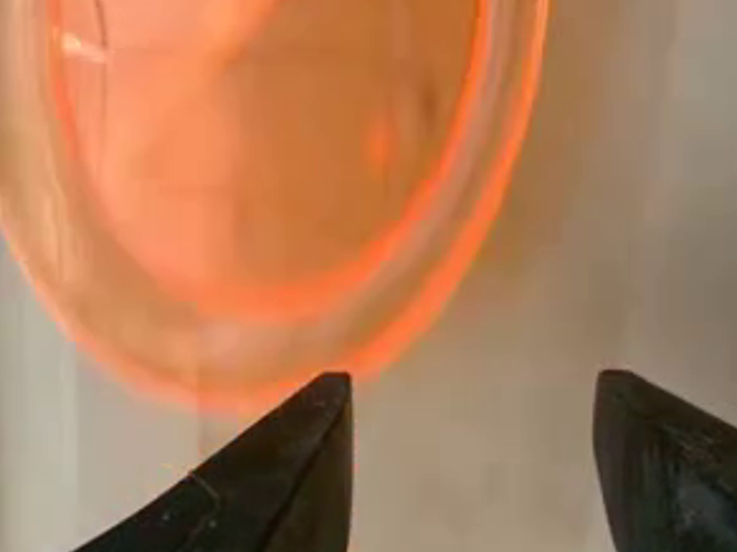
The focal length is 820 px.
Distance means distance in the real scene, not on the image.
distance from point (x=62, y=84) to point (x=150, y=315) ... 6.3 centimetres
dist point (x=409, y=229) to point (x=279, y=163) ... 3.5 centimetres
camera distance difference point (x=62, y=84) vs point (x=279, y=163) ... 3.6 centimetres
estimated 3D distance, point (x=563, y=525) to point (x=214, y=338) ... 8.6 centimetres
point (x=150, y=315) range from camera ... 19.6 centimetres
